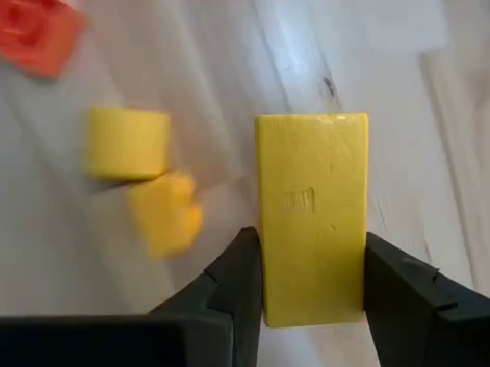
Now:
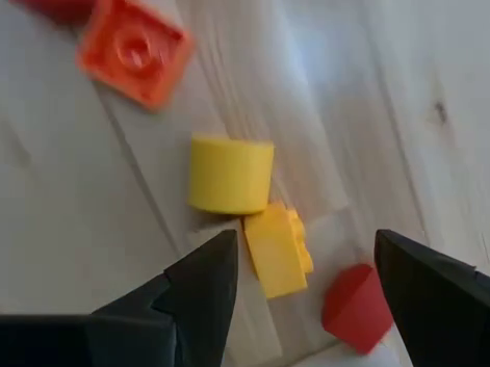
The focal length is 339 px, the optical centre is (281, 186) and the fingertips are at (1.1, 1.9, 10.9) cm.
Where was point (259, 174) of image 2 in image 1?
[150, 139]
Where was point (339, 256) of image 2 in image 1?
[233, 219]
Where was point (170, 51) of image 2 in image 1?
[49, 15]
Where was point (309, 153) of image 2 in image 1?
[204, 125]
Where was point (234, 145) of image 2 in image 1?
[125, 112]
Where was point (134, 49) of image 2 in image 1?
[13, 14]
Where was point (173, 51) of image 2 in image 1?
[53, 15]
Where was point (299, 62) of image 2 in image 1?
[190, 41]
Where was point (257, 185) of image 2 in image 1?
[151, 152]
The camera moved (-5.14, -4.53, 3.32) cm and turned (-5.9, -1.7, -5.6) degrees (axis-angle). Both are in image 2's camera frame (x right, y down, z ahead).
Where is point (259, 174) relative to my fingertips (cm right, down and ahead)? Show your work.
Match in image 1: (150, 139)
Lens distortion: small
Without the rotation = (150, 139) rotated by (5.9, 1.7, 5.6) degrees = (166, 91)
Disparity in x = 166 - 259 = -93 px
Pixels from centre = 166 - 281 = -115 px
Depth = (focal length · move right - pixels from centre · move ahead) / disparity = (339 · (-5.14) - (-115) · 3.32) / (-93) = (-1742.46 - (-381.8)) / (-93) = -1360.66 / (-93) = 14.6 cm
Right of the camera = (x - centre x) · depth / focal length = (259 - 281) · 14.6 / 339 = -0.9 cm
Down from the camera = (y - centre y) · depth / focal length = (174 - 186) · 14.6 / 339 = -0.5 cm
Offset = (right, down, depth) - fingertips = (-0.9, -0.5, 14.6) - (1.1, 1.9, 10.9) = (-2.0, -2.4, 3.7) cm
If I closed now, would that point be between the fingertips? no
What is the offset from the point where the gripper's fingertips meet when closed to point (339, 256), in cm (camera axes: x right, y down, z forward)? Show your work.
Match in image 1: (233, 219)
Lens distortion: small
Without the rotation = (233, 219) rotated by (5.9, 1.7, 5.6) degrees = (242, 180)
Disparity in x = 242 - 339 = -97 px
Pixels from centre = 242 - 281 = -39 px
Depth = (focal length · move right - pixels from centre · move ahead) / disparity = (339 · (-5.14) - (-39) · 3.32) / (-97) = (-1742.46 - (-129.48)) / (-97) = -1612.98 / (-97) = 16.6 cm
Right of the camera = (x - centre x) · depth / focal length = (339 - 281) · 16.6 / 339 = 2.8 cm
Down from the camera = (y - centre y) · depth / focal length = (256 - 186) · 16.6 / 339 = 3.4 cm
Offset = (right, down, depth) - fingertips = (2.8, 3.4, 16.6) - (1.1, 1.9, 10.9) = (1.7, 1.5, 5.7) cm
If I closed now, would that point be between the fingertips? no
